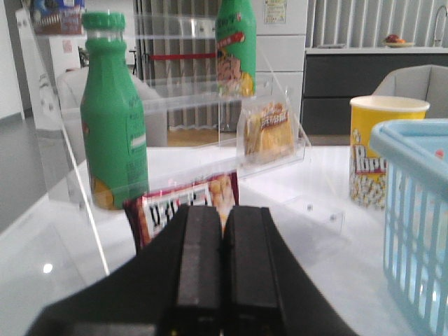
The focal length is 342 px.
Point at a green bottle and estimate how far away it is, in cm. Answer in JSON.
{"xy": [113, 126], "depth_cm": 35.5}
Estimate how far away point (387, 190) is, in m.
0.386
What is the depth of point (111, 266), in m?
0.454
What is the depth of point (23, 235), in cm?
52.8
